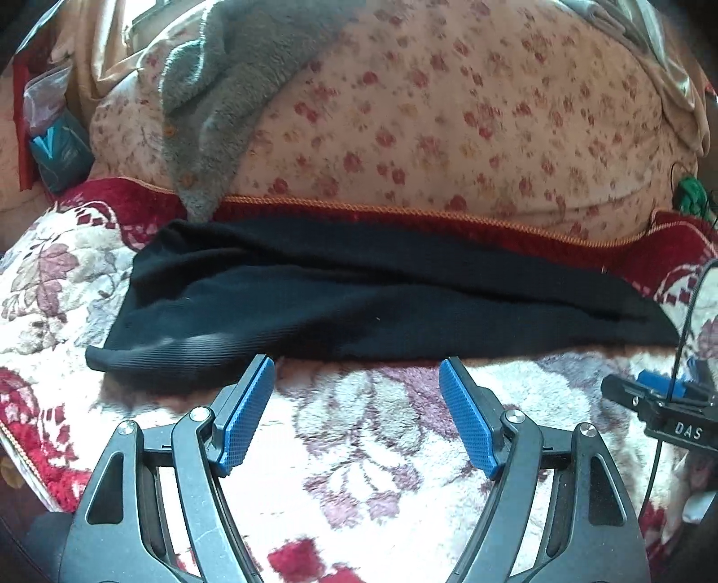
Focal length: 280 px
<question>Tell me how far into the scene point <420, 199> sits, measured from the camera. Answer in cm. Format: JSON</question>
<answer>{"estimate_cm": 36.1}</answer>
<question>What's the depth of point <405, 90> in this frame? Answer in cm. Format: JSON</question>
<answer>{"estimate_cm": 31.9}</answer>
<question>What's the camera depth reading for point <366, 358>? Answer in cm. Format: JSON</question>
<answer>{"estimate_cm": 18.7}</answer>
<question>Looking at this photo, what's the depth of point <342, 304>? Answer in cm. Format: JSON</question>
<answer>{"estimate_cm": 19.9}</answer>
<question>Tell me the distance from the camera to point <446, 484>. Answer in cm. Format: JSON</question>
<answer>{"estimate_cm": 12.6}</answer>
<question>Could you tell me how far apart point <420, 199> and point <405, 90> really are? Answer in cm. Format: JSON</question>
<answer>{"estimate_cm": 17.2}</answer>
